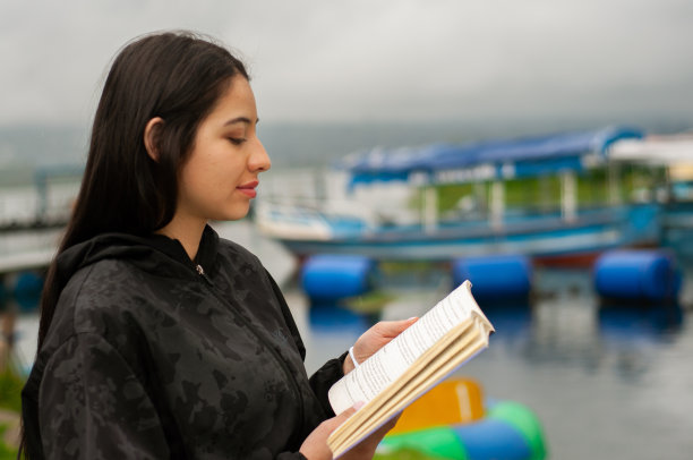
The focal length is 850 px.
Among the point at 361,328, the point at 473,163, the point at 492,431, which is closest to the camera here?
the point at 492,431

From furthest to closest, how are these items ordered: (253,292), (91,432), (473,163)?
(473,163)
(253,292)
(91,432)

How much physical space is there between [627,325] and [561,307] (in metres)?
2.17

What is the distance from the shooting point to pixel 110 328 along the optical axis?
4.19 ft

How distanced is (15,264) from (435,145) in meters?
12.4

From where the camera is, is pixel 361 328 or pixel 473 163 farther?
pixel 473 163

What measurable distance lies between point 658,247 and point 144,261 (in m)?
20.3

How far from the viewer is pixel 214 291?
58.2 inches

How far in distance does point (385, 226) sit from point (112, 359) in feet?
73.9

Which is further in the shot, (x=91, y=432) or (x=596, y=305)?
(x=596, y=305)

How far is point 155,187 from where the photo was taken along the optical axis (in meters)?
1.42

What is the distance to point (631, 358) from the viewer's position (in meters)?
10.3

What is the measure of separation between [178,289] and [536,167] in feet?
61.8

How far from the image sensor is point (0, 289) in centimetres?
2014

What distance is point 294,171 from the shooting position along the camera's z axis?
33656mm

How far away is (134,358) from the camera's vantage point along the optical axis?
50.8 inches

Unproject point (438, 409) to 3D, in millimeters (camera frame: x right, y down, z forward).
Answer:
(605, 1176, 5598)

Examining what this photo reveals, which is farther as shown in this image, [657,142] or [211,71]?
[657,142]

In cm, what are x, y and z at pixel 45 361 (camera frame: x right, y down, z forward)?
(-45, 20, 128)

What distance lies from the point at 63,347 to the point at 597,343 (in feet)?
35.1

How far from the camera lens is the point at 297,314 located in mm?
15391

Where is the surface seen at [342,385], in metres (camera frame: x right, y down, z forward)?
(-0.01, 0.28, 1.56)

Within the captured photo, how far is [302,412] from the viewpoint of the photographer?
59.2 inches
